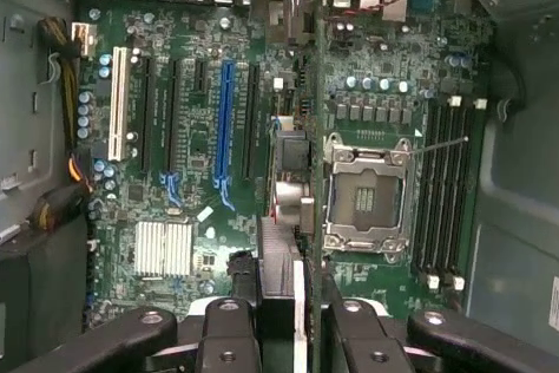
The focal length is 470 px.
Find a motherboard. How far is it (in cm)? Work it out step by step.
Position in the image: (216, 123)
Edge pixels: (94, 163), (479, 148)
Size in pixels = √((479 - 94)² + (163 - 148)²) = 385 px
Actual size ≈ 30.5 cm
Distance from the camera = focal length · actual size / size in pixels = 470 · 30.5 / 385 = 37.2 cm
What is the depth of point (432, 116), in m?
0.36
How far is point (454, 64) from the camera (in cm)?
36.0
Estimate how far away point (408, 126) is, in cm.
36.8
